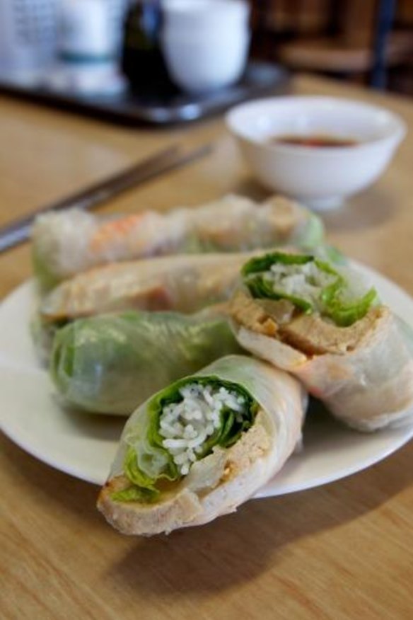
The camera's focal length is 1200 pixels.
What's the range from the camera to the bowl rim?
About 64.0 centimeters
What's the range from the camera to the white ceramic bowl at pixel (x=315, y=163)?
About 63.7 centimeters
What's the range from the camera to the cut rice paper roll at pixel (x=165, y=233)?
About 55.8 centimeters
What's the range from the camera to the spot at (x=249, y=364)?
About 44.5 centimeters
